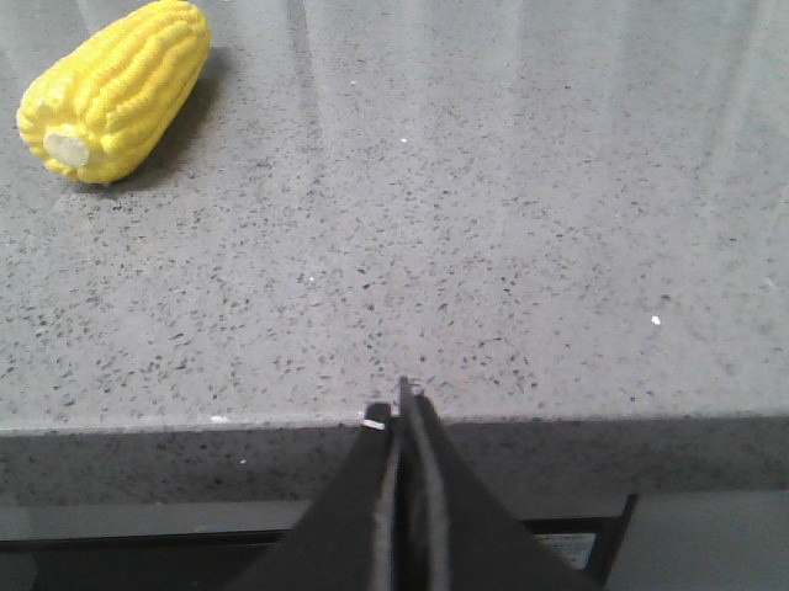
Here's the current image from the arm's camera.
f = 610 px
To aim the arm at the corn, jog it 12.0 centimetres left and 4.9 centimetres up.
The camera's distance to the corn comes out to 24.1 centimetres.
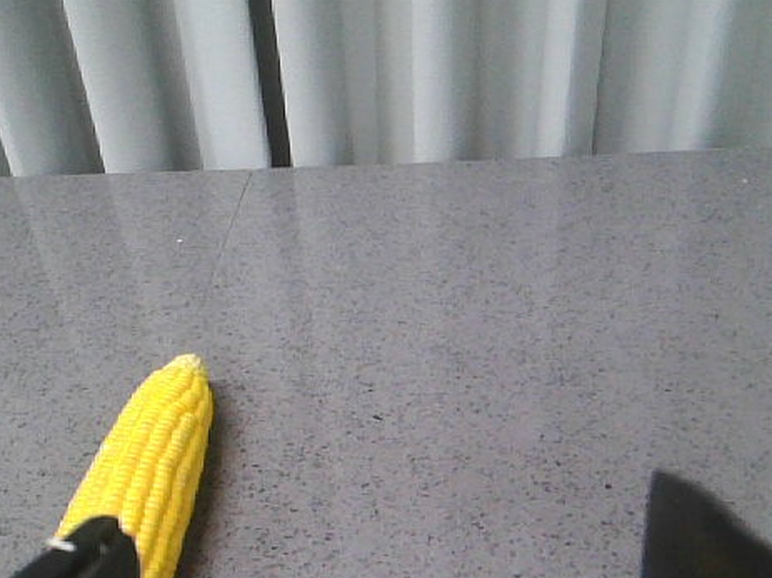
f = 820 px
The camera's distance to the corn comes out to 35.3 centimetres.
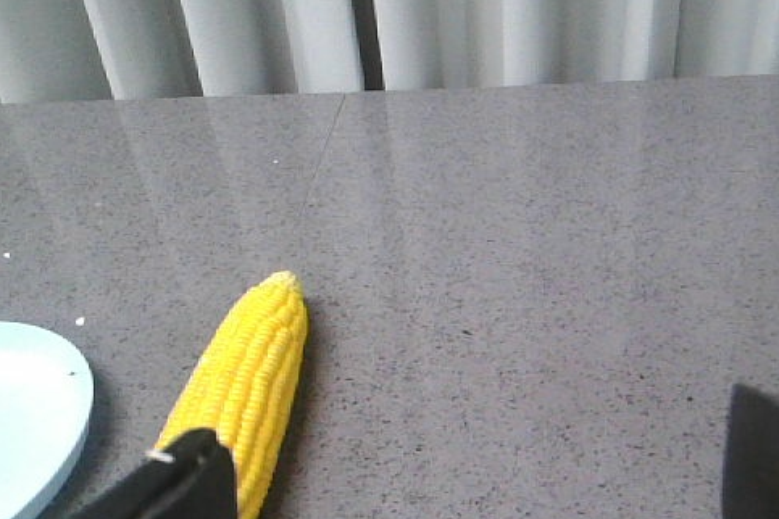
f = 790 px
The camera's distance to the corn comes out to 35.5 centimetres.
